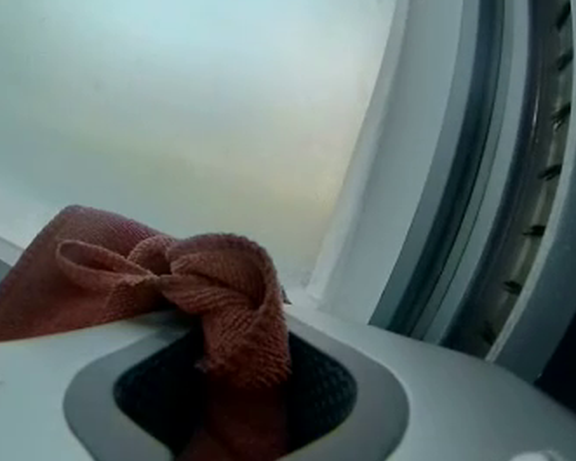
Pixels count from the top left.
Which is the far one, pixel (93, 254) or pixel (197, 108)? Pixel (197, 108) lies farther out.
Pixel (32, 202) — depth? Looks like 0.102m.
Estimate how far from the lens pixel (2, 152) is. Somewhere near 0.090m.
Pixel (115, 133) is how far from the camera? 0.101m.
